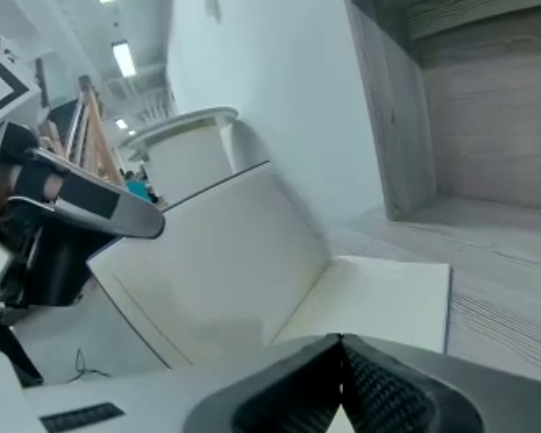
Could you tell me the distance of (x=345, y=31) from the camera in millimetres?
438

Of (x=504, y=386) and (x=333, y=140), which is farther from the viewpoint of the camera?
(x=333, y=140)

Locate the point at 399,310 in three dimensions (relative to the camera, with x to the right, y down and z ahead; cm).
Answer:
(10.6, 8.3, 18.4)

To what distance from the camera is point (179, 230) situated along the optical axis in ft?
0.673

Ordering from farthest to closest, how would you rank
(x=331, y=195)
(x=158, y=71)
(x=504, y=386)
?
(x=158, y=71) > (x=331, y=195) > (x=504, y=386)

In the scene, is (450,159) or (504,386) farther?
(450,159)

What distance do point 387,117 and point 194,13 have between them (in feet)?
5.430

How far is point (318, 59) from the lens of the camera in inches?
21.82

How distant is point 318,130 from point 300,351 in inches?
26.13

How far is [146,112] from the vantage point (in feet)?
12.179

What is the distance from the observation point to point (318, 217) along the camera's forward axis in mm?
887

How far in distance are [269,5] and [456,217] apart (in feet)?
2.632

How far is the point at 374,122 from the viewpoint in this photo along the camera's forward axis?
306 millimetres

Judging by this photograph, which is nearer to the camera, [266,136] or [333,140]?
[333,140]

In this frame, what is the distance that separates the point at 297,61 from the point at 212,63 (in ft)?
2.985

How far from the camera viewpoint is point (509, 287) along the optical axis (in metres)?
0.150

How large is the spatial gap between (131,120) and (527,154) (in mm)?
4497

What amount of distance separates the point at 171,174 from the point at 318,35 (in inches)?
25.93

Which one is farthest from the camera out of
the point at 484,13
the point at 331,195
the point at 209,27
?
the point at 209,27

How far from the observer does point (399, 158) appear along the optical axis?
329 mm

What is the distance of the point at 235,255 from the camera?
0.231 meters

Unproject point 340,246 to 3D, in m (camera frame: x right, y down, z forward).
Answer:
(0.097, 0.044, 0.341)

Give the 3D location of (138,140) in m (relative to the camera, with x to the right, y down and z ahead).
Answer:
(-0.427, -0.234, 0.778)
